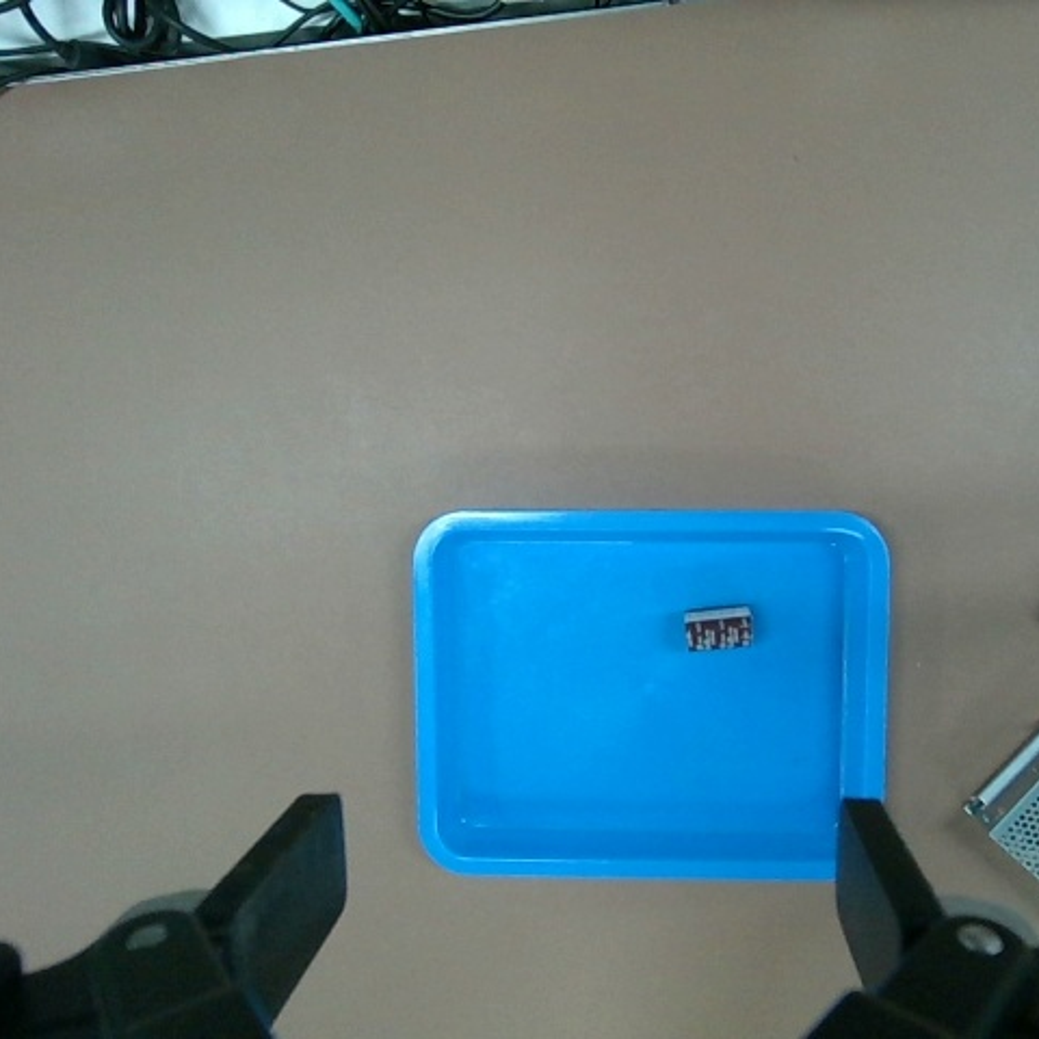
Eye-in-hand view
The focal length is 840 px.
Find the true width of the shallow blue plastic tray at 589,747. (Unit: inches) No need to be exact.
About 13 in.
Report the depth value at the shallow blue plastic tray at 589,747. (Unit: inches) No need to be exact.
About 25 in.
